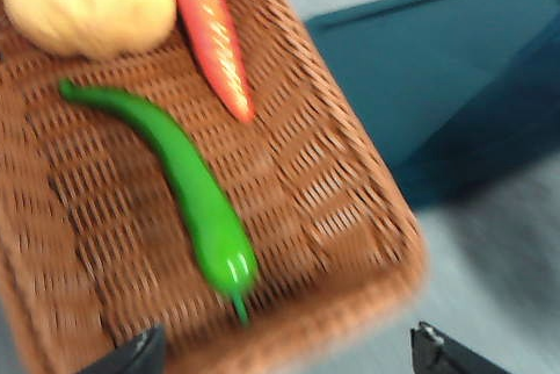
Operator: Which sideways error, right or left from the camera's view, does the green pepper @ (x=195, y=193) have when the gripper is the reference? Format: JSON
Robot: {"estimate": "left"}
Operator: Picture a shutter sliding up over the image from the bottom. Which gets covered first: the pale potato @ (x=92, y=4) or the green pepper @ (x=195, y=193)? Format: JSON
Robot: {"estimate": "the green pepper"}
Operator: Which way must the camera pan, right or left, for the pale potato @ (x=92, y=4) to arrive at the middle of the frame? Format: JSON
Robot: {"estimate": "left"}
Operator: To grab the green pepper @ (x=195, y=193) from the side while staying clear of the pale potato @ (x=92, y=4), approach from its left or right side, camera's view? Format: JSON
Robot: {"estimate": "right"}
